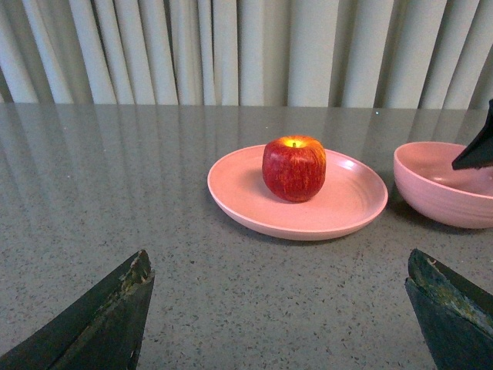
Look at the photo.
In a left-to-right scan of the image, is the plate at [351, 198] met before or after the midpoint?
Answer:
after
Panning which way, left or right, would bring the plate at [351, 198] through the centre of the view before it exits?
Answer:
right
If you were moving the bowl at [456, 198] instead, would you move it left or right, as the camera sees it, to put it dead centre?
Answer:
left
